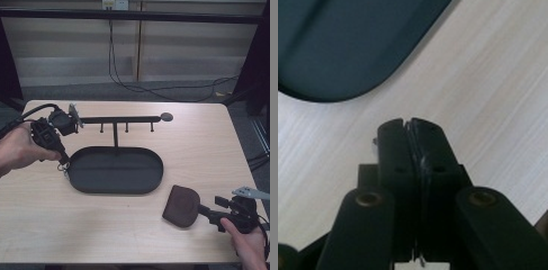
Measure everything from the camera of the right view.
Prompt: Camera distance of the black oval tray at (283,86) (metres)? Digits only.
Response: 0.272

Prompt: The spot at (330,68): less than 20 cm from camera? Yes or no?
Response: No.

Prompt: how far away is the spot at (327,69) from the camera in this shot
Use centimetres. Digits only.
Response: 27.7

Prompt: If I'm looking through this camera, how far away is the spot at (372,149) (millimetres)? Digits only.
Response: 294

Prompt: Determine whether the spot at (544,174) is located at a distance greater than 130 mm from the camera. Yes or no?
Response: Yes.

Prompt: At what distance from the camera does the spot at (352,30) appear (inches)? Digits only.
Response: 10.8

